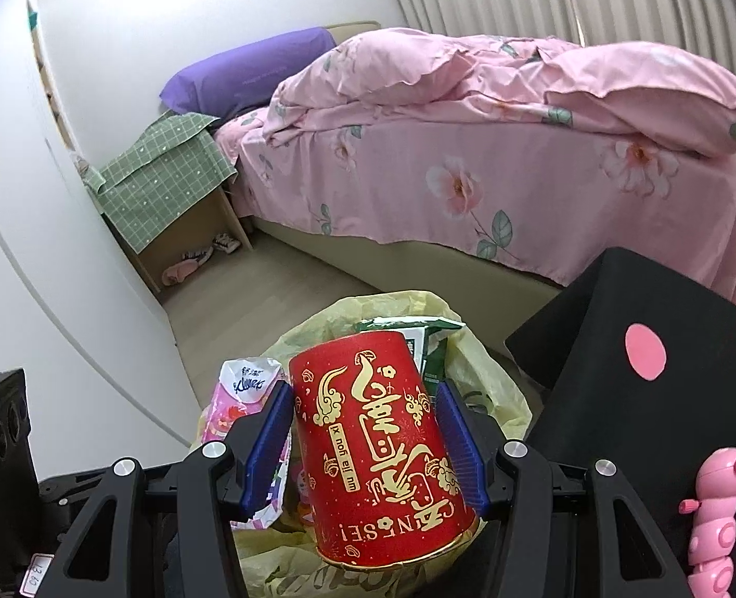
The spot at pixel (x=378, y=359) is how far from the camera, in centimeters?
11.2 cm
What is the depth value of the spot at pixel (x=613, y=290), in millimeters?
195 mm
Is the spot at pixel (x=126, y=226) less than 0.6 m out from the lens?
Nope
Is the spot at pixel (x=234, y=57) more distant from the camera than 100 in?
Nope
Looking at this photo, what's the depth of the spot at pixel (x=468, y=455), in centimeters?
7.8 cm
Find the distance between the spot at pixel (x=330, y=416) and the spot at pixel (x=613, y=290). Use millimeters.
227 mm
